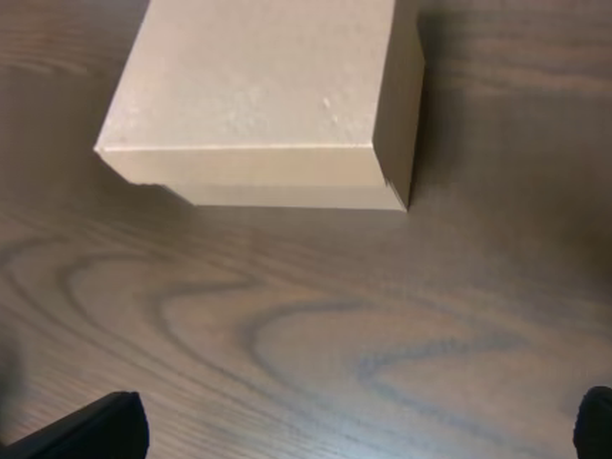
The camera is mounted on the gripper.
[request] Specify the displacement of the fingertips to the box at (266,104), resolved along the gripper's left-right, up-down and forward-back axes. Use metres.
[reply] left 0.055 m, up 0.038 m, forward 0.217 m
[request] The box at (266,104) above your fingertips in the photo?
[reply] yes
